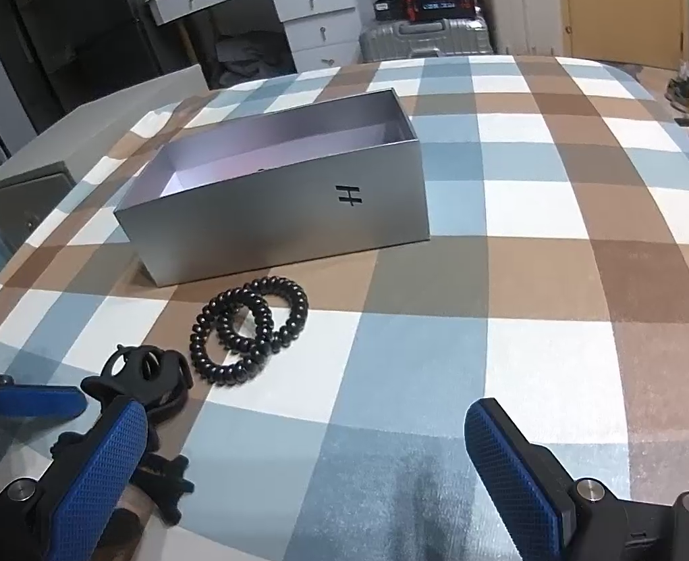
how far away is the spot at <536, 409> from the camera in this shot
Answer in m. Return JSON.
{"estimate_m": 0.152}
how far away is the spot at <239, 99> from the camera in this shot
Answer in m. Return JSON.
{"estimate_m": 0.560}
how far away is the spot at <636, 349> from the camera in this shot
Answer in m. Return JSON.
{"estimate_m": 0.158}
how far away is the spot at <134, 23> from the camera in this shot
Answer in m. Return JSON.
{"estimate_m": 1.548}
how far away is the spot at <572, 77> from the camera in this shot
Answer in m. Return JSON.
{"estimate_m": 0.407}
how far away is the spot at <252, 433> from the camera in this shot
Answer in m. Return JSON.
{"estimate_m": 0.172}
